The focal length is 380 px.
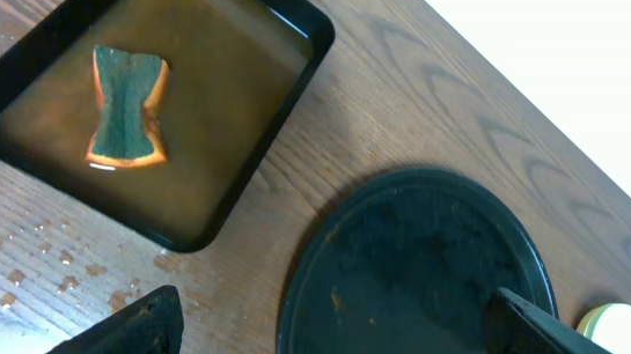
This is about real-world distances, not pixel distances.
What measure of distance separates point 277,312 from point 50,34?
0.939 feet

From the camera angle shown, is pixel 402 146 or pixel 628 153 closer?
pixel 402 146

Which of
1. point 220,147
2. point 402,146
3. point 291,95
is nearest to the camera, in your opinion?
point 220,147

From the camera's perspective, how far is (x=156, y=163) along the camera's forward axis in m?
0.323

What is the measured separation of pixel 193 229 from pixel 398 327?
22.4cm

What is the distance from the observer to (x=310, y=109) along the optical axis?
0.398 metres

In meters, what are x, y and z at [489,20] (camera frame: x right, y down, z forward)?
(0.231, -0.208, 0.483)

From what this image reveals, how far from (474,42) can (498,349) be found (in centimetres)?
52.7

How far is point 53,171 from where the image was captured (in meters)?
0.292

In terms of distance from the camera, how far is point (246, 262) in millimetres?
338

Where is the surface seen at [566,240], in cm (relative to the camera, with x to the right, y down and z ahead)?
(36.2, 9.1, 52.0)

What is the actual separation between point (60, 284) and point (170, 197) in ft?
0.319

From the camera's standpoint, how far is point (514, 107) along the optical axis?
0.536 meters

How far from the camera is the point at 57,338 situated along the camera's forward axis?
0.898 feet

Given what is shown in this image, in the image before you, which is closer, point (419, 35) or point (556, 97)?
point (419, 35)

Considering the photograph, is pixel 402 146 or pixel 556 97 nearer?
pixel 402 146

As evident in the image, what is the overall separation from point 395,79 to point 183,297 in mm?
331

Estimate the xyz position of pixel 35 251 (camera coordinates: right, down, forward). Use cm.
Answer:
(-20.1, 5.4, 27.9)

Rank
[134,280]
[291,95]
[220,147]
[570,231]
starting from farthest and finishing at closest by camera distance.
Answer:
[570,231]
[291,95]
[220,147]
[134,280]

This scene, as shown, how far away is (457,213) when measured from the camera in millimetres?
442

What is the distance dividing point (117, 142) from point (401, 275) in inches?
11.51

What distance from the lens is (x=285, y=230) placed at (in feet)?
1.174

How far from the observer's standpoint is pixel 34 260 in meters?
0.277
